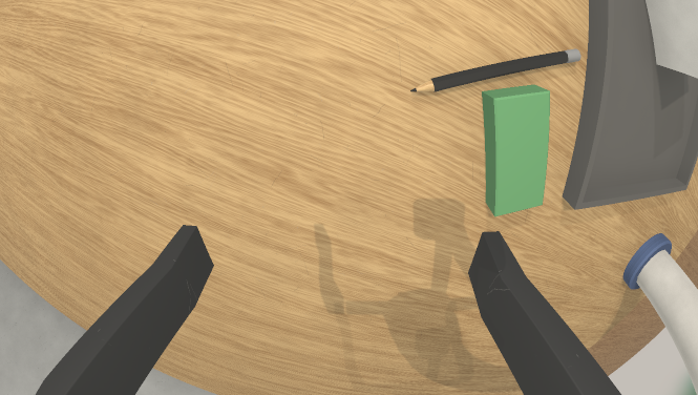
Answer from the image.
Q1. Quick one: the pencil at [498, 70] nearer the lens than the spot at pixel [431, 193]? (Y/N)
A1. Y

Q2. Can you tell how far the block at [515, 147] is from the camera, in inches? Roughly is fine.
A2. 7 in

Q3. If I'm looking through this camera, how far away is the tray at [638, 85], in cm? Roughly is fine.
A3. 15 cm

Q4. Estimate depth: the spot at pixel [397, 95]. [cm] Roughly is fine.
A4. 18 cm

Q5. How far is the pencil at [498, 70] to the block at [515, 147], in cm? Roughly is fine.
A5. 5 cm

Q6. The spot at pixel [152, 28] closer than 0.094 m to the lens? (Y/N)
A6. N

